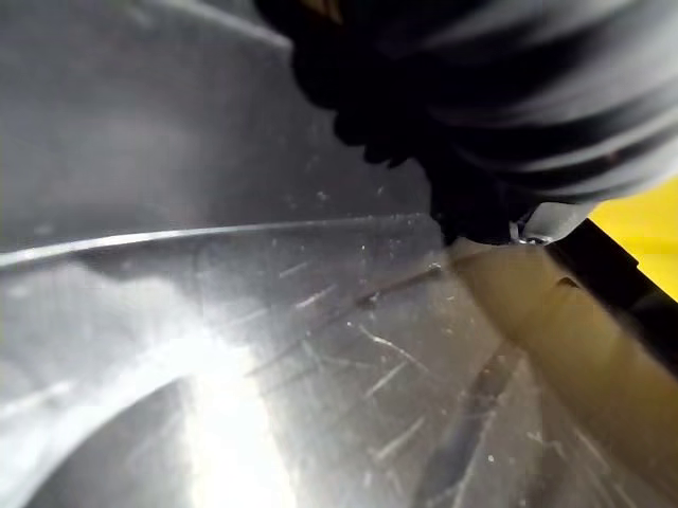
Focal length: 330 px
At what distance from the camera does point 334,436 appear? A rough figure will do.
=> ~7 centimetres
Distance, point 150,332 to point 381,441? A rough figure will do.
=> ~6 centimetres
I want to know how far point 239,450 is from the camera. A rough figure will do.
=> ~6 centimetres
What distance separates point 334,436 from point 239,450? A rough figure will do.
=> ~2 centimetres
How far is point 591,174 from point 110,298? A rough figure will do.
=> ~9 centimetres
